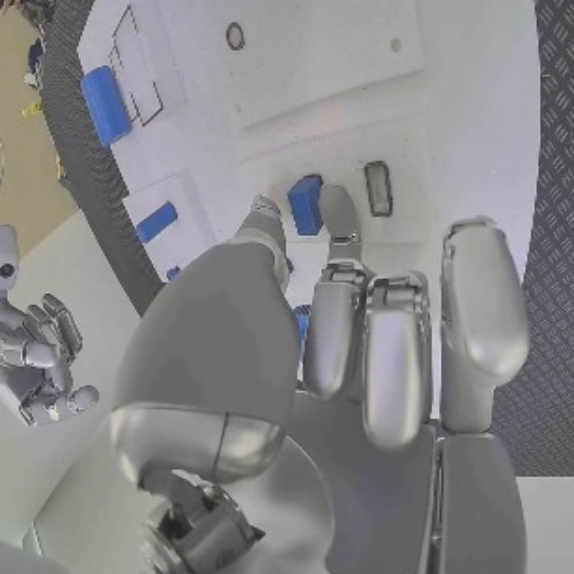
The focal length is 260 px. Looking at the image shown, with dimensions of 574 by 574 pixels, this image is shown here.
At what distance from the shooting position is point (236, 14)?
0.318 feet

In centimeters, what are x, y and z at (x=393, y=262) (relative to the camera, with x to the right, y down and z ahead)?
(6.0, -1.0, 13.6)

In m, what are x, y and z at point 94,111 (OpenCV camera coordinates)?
(-0.182, -0.124, 0.174)

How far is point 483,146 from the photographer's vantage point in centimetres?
8.0

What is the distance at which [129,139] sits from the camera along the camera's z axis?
0.218 metres

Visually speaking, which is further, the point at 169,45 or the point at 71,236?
the point at 71,236

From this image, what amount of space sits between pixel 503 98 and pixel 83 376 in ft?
5.553

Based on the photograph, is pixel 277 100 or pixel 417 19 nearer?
pixel 417 19

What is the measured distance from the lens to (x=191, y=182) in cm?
19.4

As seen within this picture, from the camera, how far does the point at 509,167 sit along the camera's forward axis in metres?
0.078

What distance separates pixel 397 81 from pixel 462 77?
28 mm

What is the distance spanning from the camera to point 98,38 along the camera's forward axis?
0.164 m

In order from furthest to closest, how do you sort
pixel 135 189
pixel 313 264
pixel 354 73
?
pixel 135 189 > pixel 313 264 > pixel 354 73

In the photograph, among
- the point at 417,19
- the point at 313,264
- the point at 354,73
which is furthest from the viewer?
the point at 313,264

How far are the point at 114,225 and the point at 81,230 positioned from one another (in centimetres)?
109.8

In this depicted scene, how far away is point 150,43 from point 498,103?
0.199 meters

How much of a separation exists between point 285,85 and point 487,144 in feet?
0.314

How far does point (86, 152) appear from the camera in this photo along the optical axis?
1.017 ft

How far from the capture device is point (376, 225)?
125mm

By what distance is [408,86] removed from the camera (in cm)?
8.5

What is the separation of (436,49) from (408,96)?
2.0cm

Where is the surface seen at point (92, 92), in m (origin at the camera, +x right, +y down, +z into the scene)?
(-0.182, -0.135, 0.165)

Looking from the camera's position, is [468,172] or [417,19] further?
[468,172]
